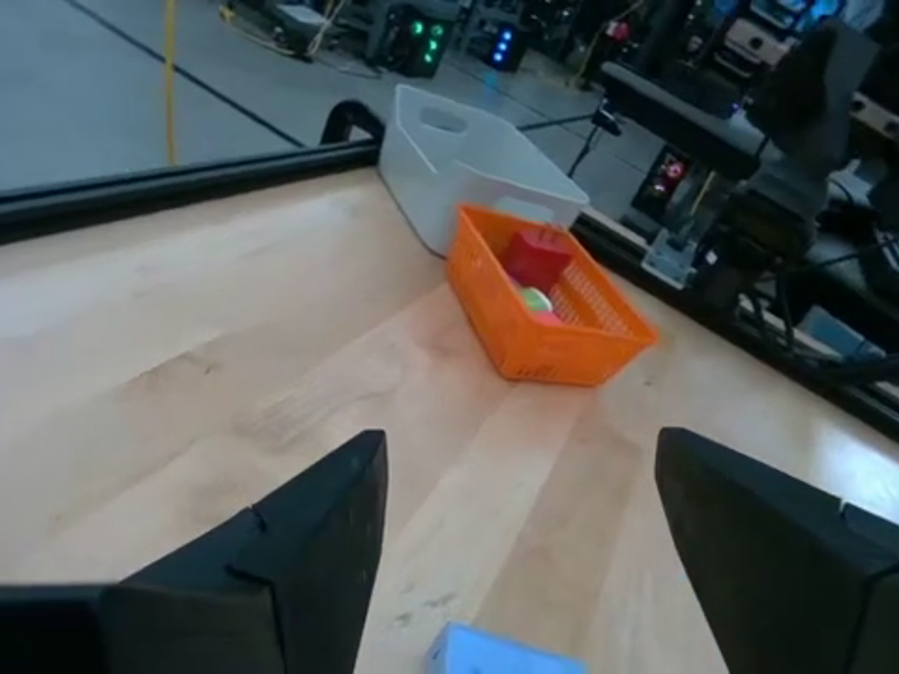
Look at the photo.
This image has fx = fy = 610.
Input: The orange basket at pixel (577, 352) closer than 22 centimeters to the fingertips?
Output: No
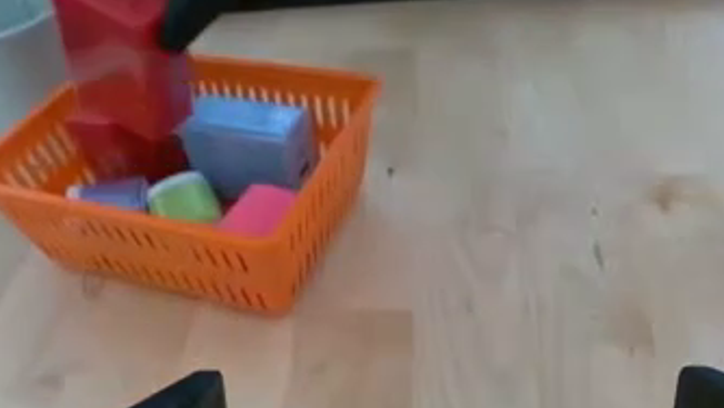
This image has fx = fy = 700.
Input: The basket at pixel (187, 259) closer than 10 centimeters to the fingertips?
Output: No
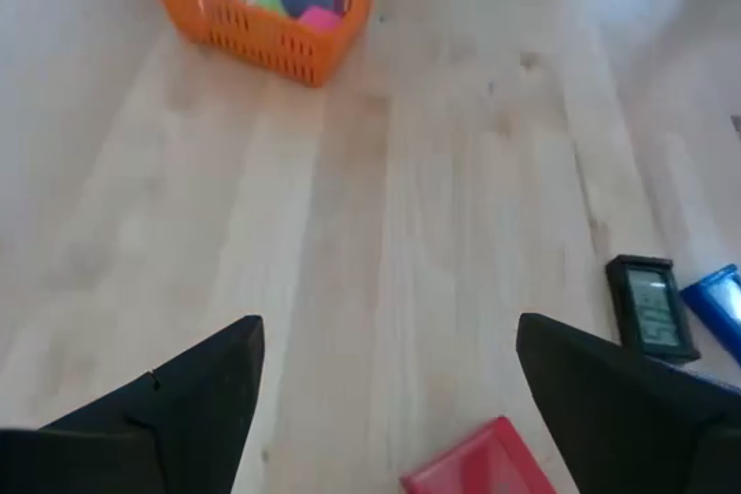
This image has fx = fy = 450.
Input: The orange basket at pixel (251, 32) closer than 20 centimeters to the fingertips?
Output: No
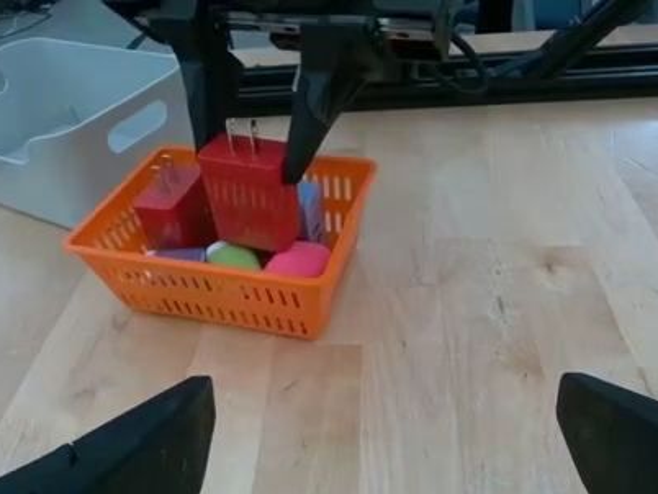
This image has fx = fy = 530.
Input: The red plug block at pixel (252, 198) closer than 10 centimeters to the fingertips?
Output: No
